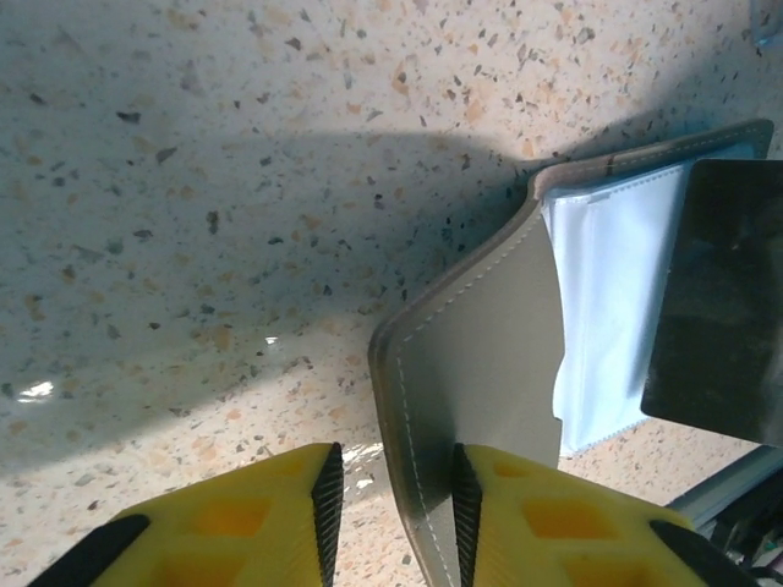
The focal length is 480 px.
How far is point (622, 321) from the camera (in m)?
0.14
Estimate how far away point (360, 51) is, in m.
0.09
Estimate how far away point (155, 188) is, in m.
0.08
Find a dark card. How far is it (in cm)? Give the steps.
Position in the image: (722, 294)
Endpoints: (711, 160), (711, 431)
Apparent span = 431 - 160 = 271 px
Real span ~ 8.1 cm
Depth = focal length * real span / apparent span = 480 * 8.1 / 271 = 14.3 cm
